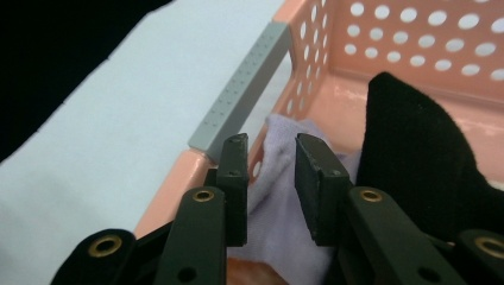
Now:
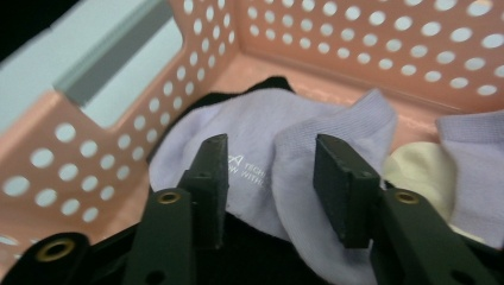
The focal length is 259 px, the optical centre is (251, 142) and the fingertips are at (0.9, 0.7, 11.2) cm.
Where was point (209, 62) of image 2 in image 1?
[308, 89]
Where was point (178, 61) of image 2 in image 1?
[289, 94]
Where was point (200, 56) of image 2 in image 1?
[303, 84]
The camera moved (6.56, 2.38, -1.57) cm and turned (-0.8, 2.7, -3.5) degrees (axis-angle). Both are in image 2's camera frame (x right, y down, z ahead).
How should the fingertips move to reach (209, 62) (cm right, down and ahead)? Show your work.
Same point in image 1: (308, 89)
Lens distortion: small
Corrected for the turn = (308, 89) rotated by (0.8, -2.7, 3.5) degrees = (299, 89)
Shift in x = 299 - 209 = 90 px
Pixels from centre = 299 - 251 = 48 px
Depth = (focal length * move right - pixels from centre * move ahead) / shift = (259 * 6.56 - 48 * (-1.57)) / 90 = (1699.04 - (-75.36)) / 90 = 1774.4 / 90 = 19.7 cm
Right of the camera = (x - centre x) * depth / focal length = (209 - 251) * 19.7 / 259 = -3.2 cm
Down from the camera = (y - centre y) * depth / focal length = (62 - 142) * 19.7 / 259 = -6.1 cm
Offset = (right, down, depth) - fingertips = (-3.2, -6.1, 19.7) - (0.9, 0.7, 11.2) = (-4.1, -6.8, 8.5) cm
Between the fingers? no
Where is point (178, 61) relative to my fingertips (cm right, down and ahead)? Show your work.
Same point in image 1: (289, 94)
Lens distortion: small
Corrected for the turn = (289, 94) rotated by (0.8, -2.7, 3.5) degrees = (280, 93)
Shift in x = 280 - 178 = 102 px
Pixels from centre = 280 - 251 = 29 px
Depth = (focal length * move right - pixels from centre * move ahead) / shift = (259 * 6.56 - 29 * (-1.57)) / 102 = (1699.04 - (-45.53)) / 102 = 1744.57 / 102 = 17.1 cm
Right of the camera = (x - centre x) * depth / focal length = (178 - 251) * 17.1 / 259 = -4.8 cm
Down from the camera = (y - centre y) * depth / focal length = (61 - 142) * 17.1 / 259 = -5.3 cm
Offset = (right, down, depth) - fingertips = (-4.8, -5.3, 17.1) - (0.9, 0.7, 11.2) = (-5.7, -6.0, 5.9) cm
Between the fingers? no
